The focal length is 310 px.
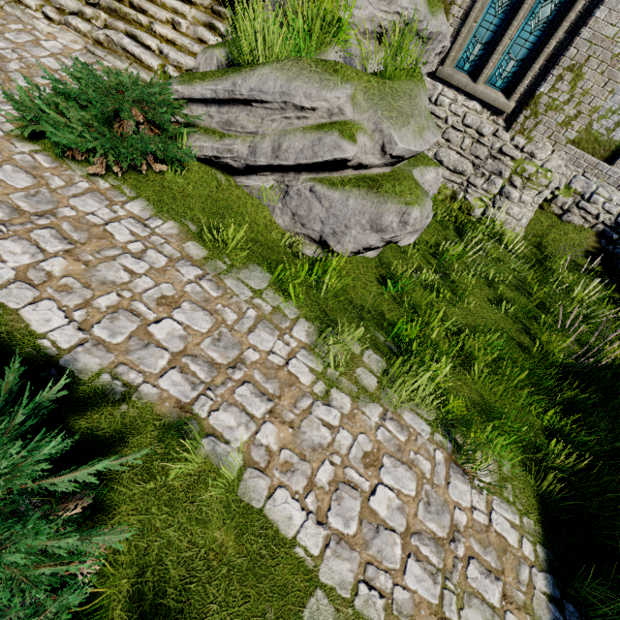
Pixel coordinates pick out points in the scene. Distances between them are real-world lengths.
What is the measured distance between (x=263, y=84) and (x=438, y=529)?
18.9ft

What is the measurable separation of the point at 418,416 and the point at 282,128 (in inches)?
174

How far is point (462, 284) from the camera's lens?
21.7 ft

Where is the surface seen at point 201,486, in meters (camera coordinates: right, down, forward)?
(-0.88, 1.43, 2.50)

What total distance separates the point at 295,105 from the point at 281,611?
5.48 m

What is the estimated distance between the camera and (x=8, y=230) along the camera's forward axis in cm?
322

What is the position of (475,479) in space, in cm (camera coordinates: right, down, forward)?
(193, 198, 362)

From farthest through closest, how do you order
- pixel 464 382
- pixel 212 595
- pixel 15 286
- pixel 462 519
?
pixel 464 382
pixel 462 519
pixel 15 286
pixel 212 595

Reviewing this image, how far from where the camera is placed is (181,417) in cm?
277

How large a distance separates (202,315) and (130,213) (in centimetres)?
182

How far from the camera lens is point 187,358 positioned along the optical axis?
3129 millimetres

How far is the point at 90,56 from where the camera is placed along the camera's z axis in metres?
5.62

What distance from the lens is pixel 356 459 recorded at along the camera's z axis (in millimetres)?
3182

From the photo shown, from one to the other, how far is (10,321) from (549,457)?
21.3 ft

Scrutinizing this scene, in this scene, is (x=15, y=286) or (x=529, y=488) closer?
(x=15, y=286)

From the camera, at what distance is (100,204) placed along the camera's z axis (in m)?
3.93

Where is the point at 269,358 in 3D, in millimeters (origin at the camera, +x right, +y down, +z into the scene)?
(-456, 555, 3516)

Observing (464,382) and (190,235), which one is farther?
(464,382)

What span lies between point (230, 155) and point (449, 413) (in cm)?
481

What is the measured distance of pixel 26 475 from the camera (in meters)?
1.51

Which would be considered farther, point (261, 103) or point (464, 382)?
point (464, 382)

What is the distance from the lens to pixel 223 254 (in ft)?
14.0

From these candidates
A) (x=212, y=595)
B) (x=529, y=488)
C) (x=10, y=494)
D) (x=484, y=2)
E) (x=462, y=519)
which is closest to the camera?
(x=10, y=494)
